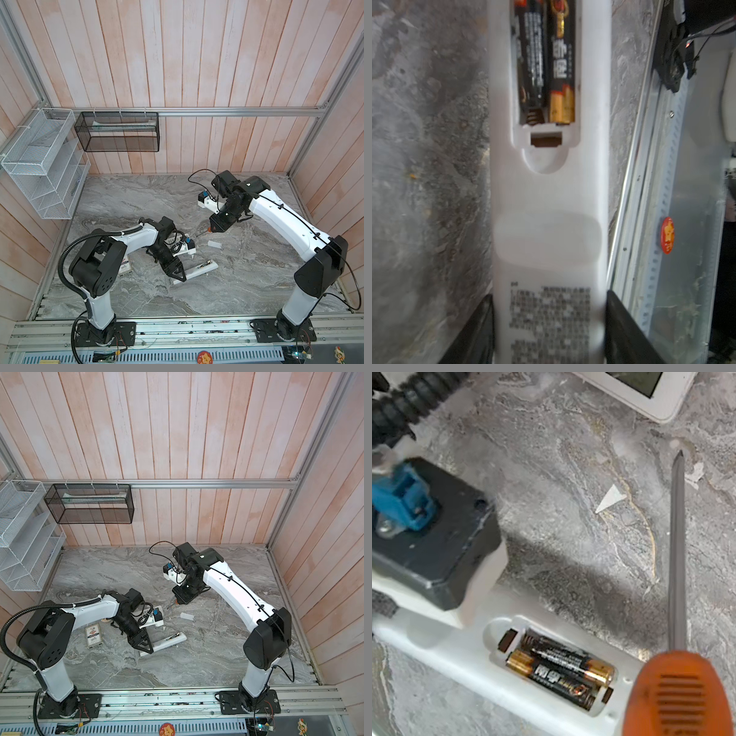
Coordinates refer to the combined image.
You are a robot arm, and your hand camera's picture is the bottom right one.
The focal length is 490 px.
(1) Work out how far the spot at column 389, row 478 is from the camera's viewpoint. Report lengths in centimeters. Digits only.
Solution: 13.9
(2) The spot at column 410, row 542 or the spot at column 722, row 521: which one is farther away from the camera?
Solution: spot at column 722, row 521
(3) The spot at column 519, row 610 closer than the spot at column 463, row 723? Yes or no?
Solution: Yes.
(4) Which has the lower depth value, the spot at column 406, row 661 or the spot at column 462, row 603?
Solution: spot at column 462, row 603
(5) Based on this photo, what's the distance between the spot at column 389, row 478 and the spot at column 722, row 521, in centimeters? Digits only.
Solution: 17.4
